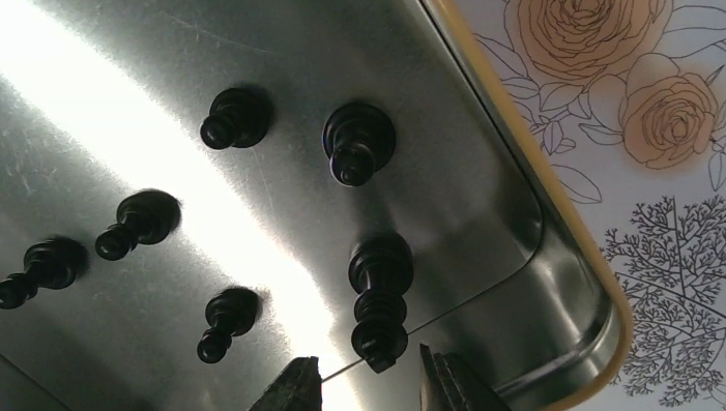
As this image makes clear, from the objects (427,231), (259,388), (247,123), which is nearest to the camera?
(247,123)

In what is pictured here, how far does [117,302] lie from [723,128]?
195 mm

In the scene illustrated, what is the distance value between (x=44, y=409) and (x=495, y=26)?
204 millimetres

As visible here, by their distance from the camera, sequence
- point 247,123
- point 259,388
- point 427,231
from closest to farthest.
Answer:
point 247,123 < point 427,231 < point 259,388

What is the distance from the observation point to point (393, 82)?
0.120 m

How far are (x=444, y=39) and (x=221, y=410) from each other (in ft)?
0.488

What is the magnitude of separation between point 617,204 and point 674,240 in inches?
0.95

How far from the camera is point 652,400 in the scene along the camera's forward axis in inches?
6.34

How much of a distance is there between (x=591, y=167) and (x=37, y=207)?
168 mm

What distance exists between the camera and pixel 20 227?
0.139 m

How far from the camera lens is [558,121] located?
12.6 cm

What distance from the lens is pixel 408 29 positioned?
0.116 meters

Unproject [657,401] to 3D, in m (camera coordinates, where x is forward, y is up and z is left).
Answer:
(0.161, -0.074, -0.111)

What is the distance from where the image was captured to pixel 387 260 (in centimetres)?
13.0

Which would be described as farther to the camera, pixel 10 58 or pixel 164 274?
pixel 164 274

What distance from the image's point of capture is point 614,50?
119 millimetres

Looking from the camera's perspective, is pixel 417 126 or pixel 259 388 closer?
pixel 417 126

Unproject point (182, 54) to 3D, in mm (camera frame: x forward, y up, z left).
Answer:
(119, 40, 48)

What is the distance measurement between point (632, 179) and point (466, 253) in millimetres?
54

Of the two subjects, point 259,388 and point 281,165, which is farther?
point 259,388

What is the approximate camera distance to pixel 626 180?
5.18 inches

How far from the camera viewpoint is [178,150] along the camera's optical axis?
0.129 metres

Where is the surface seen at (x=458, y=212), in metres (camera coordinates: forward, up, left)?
(0.133, -0.002, -0.028)
